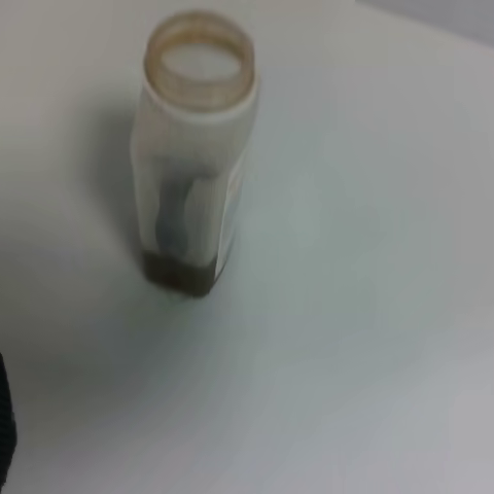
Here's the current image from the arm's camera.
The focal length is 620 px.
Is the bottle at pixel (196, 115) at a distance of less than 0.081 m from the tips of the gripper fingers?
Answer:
Nope.
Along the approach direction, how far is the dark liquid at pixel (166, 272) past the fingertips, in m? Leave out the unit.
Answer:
0.190
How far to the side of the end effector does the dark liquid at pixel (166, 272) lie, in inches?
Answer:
1.9 left
